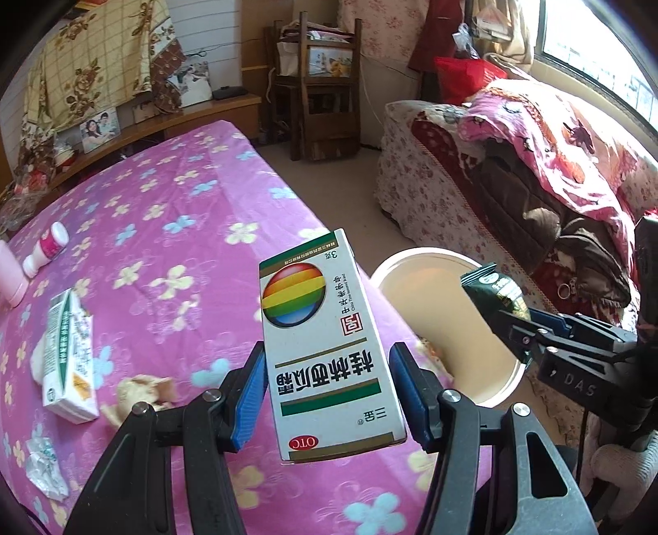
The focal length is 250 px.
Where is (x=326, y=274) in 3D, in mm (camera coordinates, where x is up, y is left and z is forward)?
(4, 1, 117)

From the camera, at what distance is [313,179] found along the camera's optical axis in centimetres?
119.4

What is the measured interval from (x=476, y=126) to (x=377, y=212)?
635 millimetres

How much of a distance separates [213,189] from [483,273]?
356 mm

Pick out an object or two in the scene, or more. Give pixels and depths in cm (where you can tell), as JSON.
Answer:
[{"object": "wooden chair", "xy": [325, 87], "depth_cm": 106.3}, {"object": "crumpled wrapper", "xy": [45, 469]}, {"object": "green-and-white carton", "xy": [70, 358]}, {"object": "white medicine box", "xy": [325, 342], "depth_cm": 9.9}, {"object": "crumpled paper ball", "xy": [140, 391], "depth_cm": 11.4}, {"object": "pink flowered table", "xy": [165, 231], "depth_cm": 26.6}]

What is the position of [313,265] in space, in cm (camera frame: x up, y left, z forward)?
(0.9, 0.7, 12.3)

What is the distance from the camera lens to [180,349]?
0.577 feet

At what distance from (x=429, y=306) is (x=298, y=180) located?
97.7 centimetres

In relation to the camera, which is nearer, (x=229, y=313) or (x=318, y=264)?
(x=318, y=264)

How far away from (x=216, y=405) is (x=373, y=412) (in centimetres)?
5.3

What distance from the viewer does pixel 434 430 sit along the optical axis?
62mm

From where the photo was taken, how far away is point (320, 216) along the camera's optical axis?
1005 mm

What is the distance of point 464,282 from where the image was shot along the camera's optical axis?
17.5 centimetres

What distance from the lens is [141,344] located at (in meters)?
0.173

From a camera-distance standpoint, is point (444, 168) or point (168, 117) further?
point (168, 117)

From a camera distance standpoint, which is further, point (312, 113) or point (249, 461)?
point (312, 113)

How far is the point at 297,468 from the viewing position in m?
0.130

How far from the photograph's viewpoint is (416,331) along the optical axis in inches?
21.02
